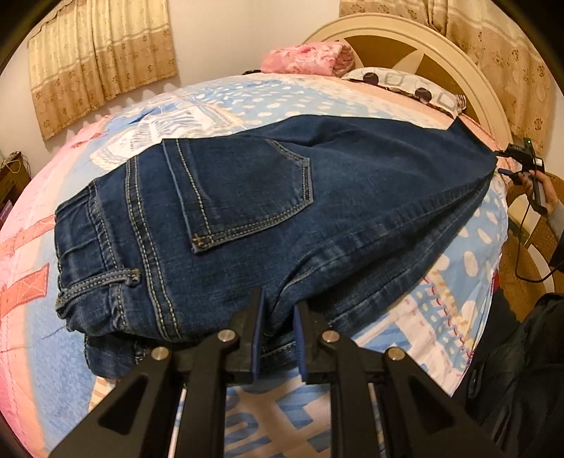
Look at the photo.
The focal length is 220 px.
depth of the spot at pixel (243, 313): 9.1 cm
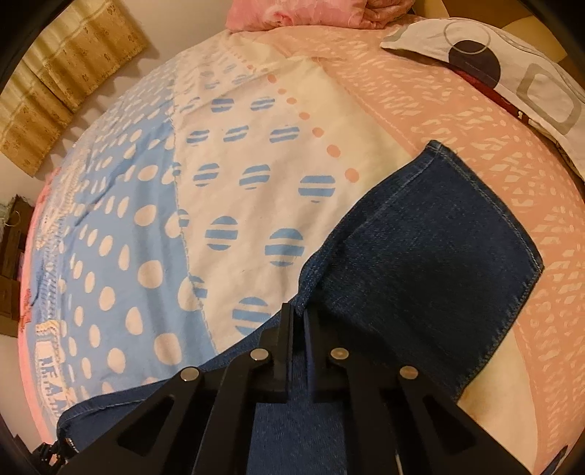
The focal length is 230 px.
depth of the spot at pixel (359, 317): 13.5 cm
